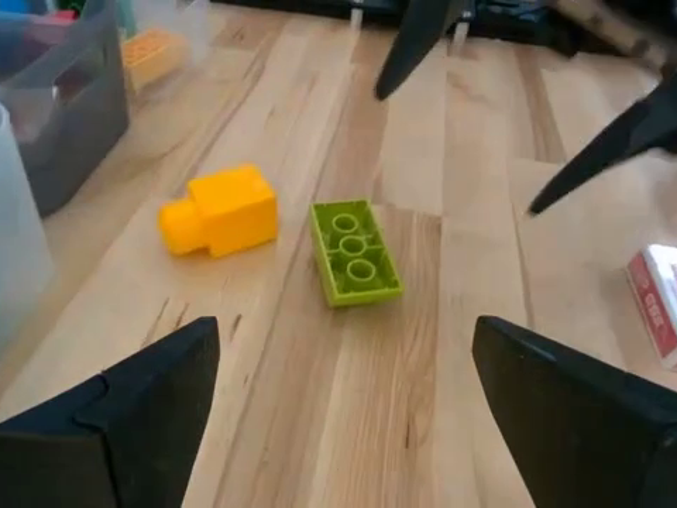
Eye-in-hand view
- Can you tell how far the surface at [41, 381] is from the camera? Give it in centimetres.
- 18.3 cm or so.
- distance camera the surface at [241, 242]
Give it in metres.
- It's roughly 0.240 m from the lens.
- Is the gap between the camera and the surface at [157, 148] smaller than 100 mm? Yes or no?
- no
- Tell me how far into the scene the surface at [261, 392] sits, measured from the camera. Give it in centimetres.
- Approximately 19.1 cm.
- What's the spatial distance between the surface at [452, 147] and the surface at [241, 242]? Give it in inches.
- ~6.9 in
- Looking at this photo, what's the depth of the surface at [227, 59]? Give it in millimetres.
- Roughly 403 mm from the viewpoint.
